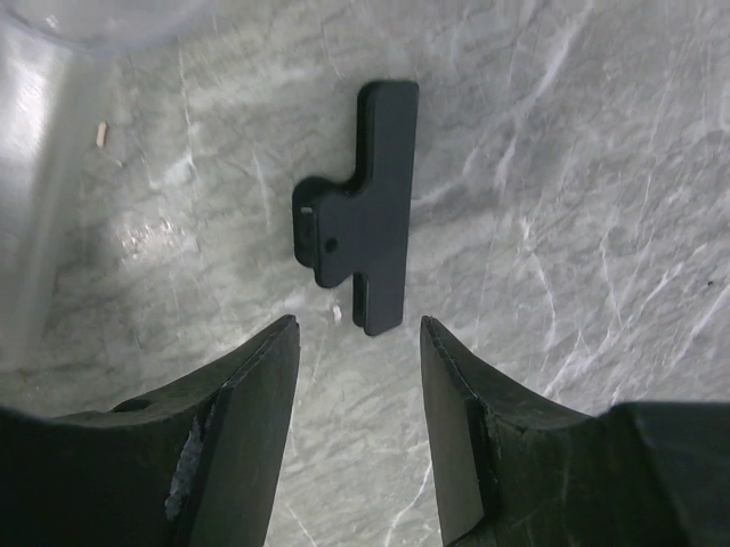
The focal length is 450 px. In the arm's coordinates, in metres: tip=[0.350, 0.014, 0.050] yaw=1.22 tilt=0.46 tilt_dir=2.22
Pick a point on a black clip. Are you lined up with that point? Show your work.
Black clip: at (350, 225)
Going straight down, the gripper lands at: (336, 272)
Offset right in the image: about 0.003 m
Offset up in the image: about 0.026 m
Image right, in the arm's axes = (cos(yaw), sin(yaw)) = (cos(1.22), sin(1.22)) = (0.344, 0.939)
Image up, in the arm's axes = (-sin(yaw), cos(yaw)) = (-0.939, 0.344)
Move = offset right * image right + offset up * image up = 0.003 * (0.344, 0.939) + 0.026 * (-0.939, 0.344) = (-0.023, 0.012) m
Goal = tip + move = (0.350, 0.014) + (-0.023, 0.012) = (0.327, 0.026) m
Length of the move = sqrt((-0.023)^2 + 0.012^2) = 0.026 m
Lined up (within 0.02 m)? 0.026 >= 0.02, so no
